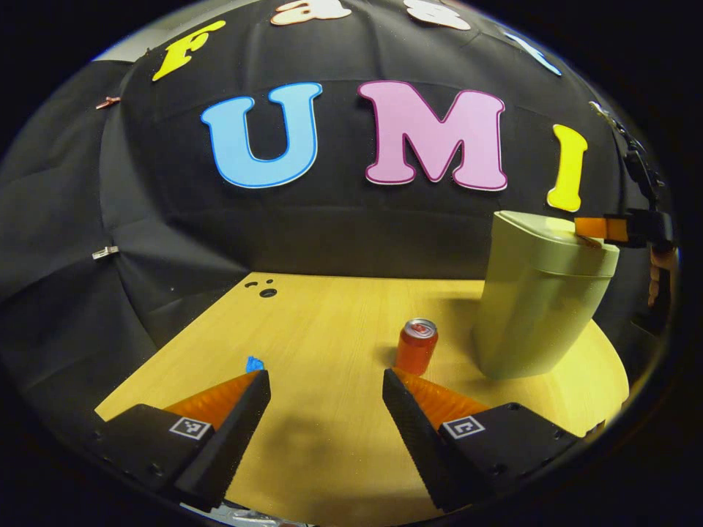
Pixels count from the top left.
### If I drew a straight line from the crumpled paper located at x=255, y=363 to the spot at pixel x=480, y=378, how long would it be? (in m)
0.417m.

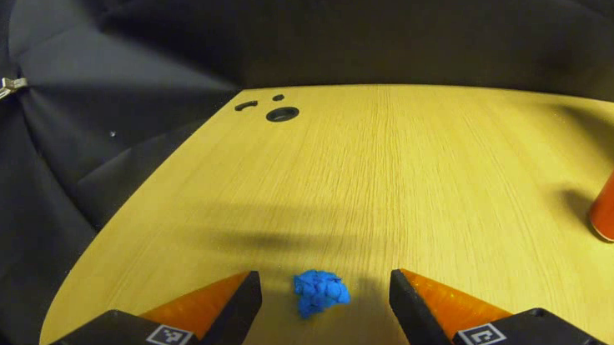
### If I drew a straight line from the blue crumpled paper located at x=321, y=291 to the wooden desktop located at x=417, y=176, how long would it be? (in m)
0.165m.

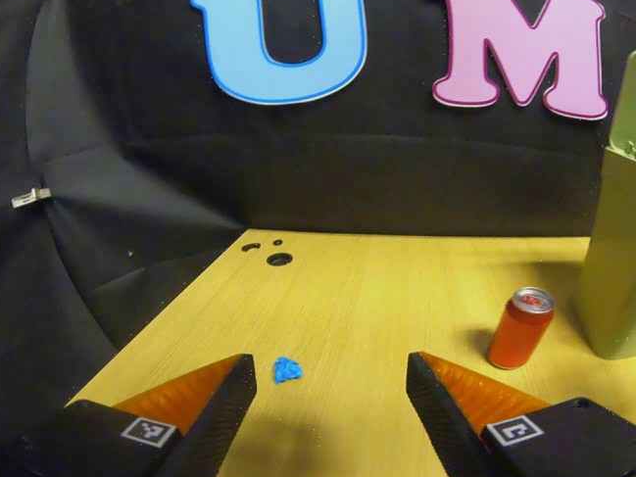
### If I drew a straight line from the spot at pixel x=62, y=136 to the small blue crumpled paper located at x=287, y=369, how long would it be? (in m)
0.706m.

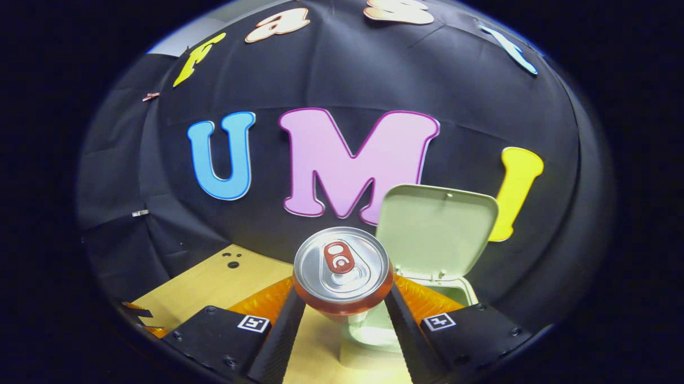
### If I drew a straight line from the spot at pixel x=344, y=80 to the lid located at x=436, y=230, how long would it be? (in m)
0.367m.

